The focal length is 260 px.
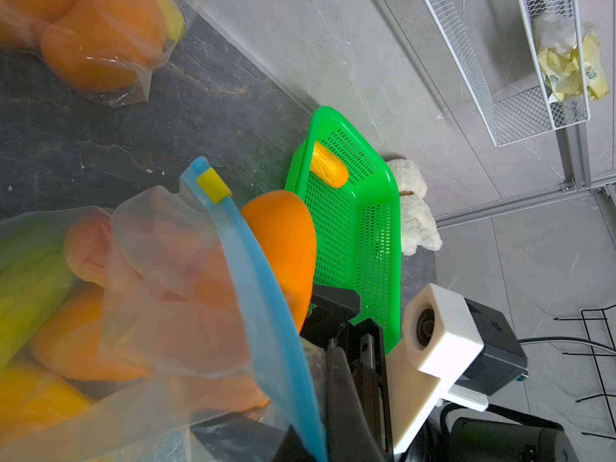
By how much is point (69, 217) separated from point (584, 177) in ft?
3.34

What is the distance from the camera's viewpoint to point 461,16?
1.264 ft

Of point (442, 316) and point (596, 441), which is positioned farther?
point (596, 441)

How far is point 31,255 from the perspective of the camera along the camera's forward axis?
21.6 centimetres

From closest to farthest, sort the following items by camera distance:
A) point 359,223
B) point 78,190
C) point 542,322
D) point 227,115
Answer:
point 78,190 < point 227,115 < point 359,223 < point 542,322

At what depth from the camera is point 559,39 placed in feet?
1.00

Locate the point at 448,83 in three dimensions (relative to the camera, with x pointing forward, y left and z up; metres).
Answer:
(0.485, -0.283, 0.277)

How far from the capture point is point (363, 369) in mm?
155

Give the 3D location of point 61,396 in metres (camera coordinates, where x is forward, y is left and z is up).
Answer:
(0.180, 0.154, -0.098)

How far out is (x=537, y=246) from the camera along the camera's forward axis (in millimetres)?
713

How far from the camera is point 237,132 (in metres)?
0.42

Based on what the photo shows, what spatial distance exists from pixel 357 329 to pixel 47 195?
303 millimetres

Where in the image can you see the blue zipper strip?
[250,260]

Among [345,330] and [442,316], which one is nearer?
[442,316]

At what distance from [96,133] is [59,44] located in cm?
8.6

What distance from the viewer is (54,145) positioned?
269 mm

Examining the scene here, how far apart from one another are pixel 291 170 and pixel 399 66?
28.2cm

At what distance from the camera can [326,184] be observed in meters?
0.54
